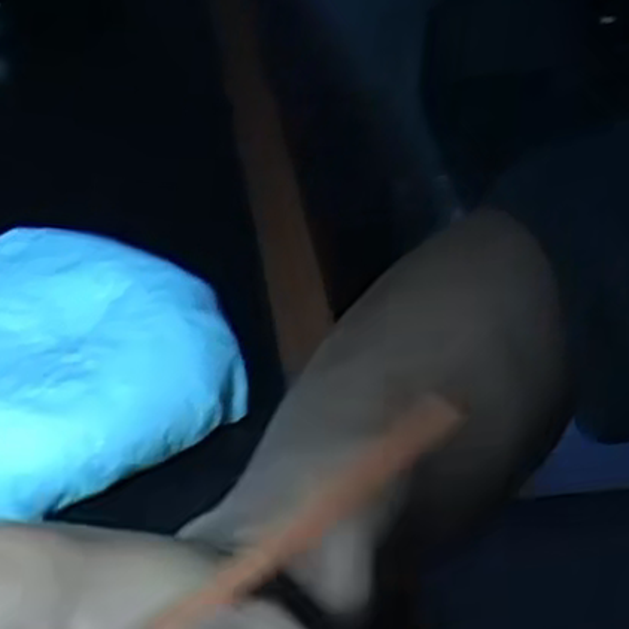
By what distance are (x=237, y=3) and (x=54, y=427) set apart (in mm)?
691

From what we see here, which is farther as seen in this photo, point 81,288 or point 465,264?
point 81,288

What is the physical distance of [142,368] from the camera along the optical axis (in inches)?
15.15

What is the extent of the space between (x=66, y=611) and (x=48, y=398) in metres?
0.183

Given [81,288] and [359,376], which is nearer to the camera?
[359,376]

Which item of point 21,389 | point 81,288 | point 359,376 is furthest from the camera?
point 81,288

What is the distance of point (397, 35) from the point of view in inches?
44.76

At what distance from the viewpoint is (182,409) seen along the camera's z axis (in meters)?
0.383

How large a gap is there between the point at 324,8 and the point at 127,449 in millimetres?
790

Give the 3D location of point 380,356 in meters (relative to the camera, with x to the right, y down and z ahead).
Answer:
(0.020, 0.013, 0.349)

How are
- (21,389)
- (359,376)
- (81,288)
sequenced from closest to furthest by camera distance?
(359,376)
(21,389)
(81,288)

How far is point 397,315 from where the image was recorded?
1.181 feet

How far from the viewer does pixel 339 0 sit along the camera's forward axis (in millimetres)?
1078

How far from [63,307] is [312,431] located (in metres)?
0.132

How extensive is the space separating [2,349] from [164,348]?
0.057 metres

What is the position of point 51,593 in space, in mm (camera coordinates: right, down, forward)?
(-46, 49, 198)

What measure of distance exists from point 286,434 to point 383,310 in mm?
62

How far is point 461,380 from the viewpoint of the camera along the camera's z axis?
0.363 m

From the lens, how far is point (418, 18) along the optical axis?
112.7cm

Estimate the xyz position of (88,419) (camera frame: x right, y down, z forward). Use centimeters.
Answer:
(-7.4, 3.4, 37.1)

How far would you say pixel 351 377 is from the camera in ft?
1.120

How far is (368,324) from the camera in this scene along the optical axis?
0.369m
